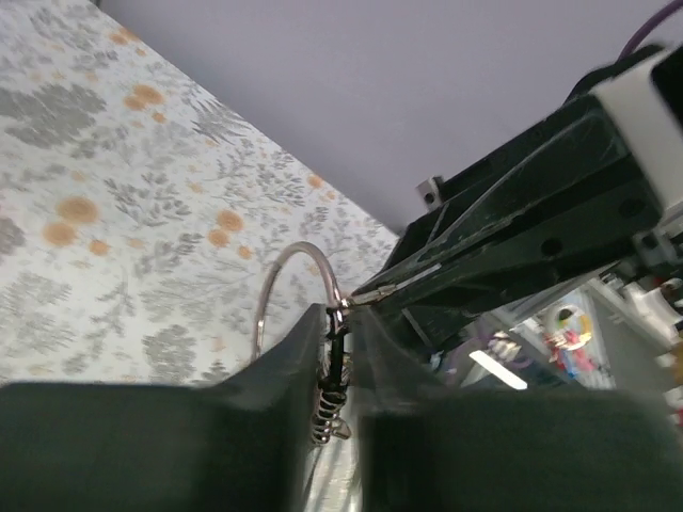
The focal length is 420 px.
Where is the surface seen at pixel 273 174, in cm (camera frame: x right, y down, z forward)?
(-11.9, -14.8, 70.3)

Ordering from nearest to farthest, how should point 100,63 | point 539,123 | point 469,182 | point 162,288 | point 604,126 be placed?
point 604,126 < point 539,123 < point 469,182 < point 162,288 < point 100,63

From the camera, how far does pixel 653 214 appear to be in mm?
159

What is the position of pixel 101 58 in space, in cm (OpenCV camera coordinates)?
(-38.0, -32.0, 64.3)

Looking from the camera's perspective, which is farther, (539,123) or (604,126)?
(539,123)

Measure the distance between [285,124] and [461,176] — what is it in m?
0.64

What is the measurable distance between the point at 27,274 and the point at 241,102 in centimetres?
52.2

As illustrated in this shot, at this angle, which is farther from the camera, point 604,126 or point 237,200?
point 237,200

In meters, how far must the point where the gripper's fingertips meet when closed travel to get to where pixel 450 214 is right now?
0.09

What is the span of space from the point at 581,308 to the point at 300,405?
44.89 inches

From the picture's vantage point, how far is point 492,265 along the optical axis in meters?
0.17

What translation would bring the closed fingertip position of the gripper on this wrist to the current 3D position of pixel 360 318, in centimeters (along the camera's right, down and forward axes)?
(0.9, -0.2, -2.5)

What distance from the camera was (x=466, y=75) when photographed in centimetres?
66.4

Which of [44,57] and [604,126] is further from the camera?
[44,57]

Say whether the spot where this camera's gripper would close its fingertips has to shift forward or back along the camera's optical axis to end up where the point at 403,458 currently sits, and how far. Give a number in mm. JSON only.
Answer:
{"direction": "back", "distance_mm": 101}

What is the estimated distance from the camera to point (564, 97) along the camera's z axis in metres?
0.64

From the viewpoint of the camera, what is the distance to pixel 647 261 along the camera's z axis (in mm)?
174

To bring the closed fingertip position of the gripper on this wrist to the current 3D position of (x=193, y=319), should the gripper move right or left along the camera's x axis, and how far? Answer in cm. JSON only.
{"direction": "left", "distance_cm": 16.3}

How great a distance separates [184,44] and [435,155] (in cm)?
50.7

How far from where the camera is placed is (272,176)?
699mm

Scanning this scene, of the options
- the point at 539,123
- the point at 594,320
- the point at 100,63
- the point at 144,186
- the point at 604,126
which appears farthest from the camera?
the point at 594,320

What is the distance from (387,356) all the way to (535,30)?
0.68m

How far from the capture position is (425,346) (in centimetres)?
53.2

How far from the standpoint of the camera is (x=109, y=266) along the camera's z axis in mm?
441

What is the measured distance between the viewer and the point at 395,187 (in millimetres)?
805

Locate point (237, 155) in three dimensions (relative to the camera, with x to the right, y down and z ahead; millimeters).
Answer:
(-176, -175, 682)

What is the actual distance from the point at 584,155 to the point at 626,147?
0.02 metres
